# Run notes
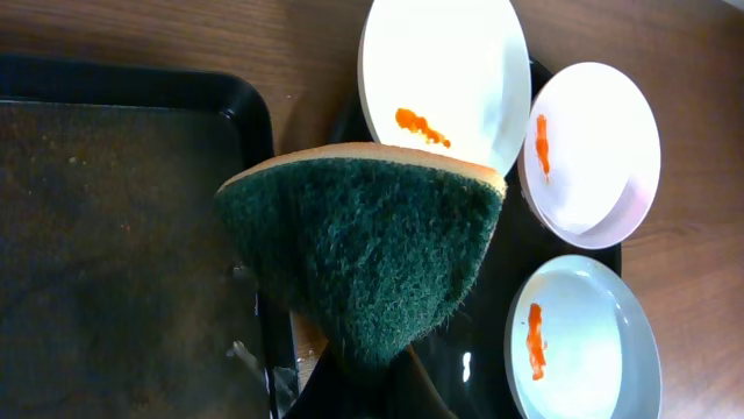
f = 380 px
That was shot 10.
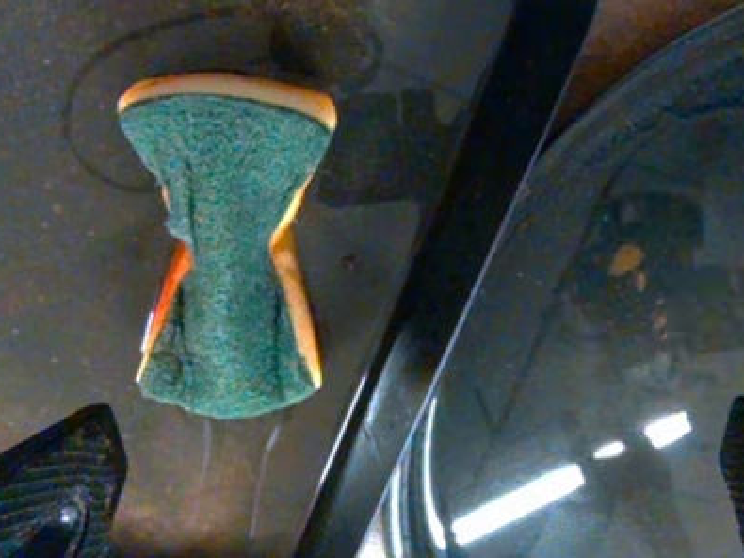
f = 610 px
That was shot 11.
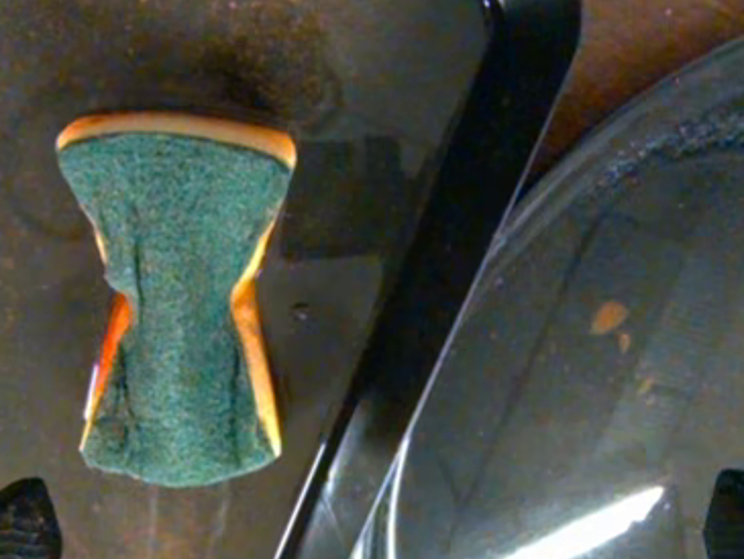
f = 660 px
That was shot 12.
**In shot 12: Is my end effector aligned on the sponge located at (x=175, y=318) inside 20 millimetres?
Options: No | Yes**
No

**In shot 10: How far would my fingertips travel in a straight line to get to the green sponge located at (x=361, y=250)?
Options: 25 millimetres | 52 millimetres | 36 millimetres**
36 millimetres

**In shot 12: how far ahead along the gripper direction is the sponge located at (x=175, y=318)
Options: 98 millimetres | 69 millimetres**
69 millimetres

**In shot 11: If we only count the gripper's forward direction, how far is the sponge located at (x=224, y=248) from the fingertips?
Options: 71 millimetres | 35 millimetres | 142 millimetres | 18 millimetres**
71 millimetres

